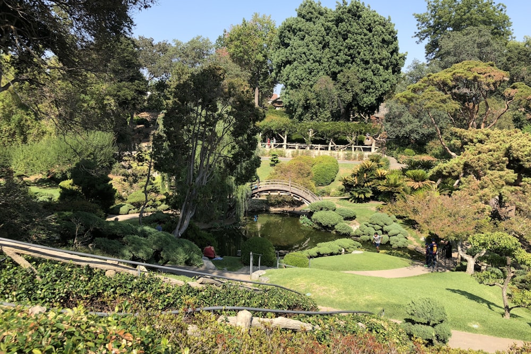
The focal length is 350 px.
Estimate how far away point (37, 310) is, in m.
4.320
